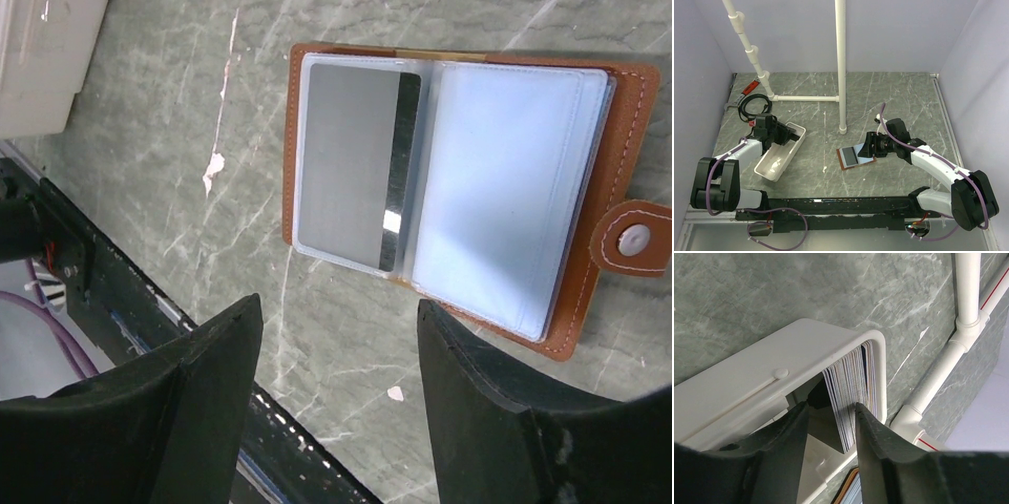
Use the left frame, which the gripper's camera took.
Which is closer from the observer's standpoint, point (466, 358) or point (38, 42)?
point (466, 358)

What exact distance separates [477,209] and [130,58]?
280 mm

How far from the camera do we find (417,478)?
242 millimetres

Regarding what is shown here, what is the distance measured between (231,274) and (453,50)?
19.7 cm

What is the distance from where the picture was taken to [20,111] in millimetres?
373

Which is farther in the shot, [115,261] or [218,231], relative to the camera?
[115,261]

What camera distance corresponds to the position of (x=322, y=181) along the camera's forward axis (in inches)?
8.51

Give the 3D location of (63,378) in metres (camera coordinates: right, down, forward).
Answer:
(-0.333, 0.155, 0.567)

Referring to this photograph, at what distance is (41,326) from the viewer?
578 mm

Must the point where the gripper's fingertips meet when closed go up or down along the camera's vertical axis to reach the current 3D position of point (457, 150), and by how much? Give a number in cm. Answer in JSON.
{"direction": "up", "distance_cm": 5.7}

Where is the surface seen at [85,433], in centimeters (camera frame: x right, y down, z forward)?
(-2.9, 2.1, 5.4)

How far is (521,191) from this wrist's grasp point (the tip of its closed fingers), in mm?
77

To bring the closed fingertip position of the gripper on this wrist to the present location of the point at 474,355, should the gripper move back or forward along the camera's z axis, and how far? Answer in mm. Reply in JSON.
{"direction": "back", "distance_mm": 56}

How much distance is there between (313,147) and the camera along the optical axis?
0.214 m

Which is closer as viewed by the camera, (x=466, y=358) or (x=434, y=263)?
(x=466, y=358)

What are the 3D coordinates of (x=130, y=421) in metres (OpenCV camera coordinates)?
(-0.028, 0.023, 0.064)

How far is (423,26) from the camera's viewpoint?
0.186 m

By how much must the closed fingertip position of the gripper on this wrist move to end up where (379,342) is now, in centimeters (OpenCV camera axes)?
(2.2, 2.9, 8.8)

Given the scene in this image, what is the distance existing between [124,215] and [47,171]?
15.2cm

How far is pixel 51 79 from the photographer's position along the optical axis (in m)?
0.363

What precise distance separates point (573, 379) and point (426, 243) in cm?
8.0

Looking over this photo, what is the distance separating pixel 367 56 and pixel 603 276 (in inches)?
5.02

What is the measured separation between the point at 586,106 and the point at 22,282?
0.645 m

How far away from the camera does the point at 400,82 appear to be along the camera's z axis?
0.595 feet

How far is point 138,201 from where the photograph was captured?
0.365m

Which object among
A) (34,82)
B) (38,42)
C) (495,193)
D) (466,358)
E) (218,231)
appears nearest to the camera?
(466,358)

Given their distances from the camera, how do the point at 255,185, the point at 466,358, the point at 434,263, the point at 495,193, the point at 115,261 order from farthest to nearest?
the point at 115,261, the point at 255,185, the point at 434,263, the point at 495,193, the point at 466,358
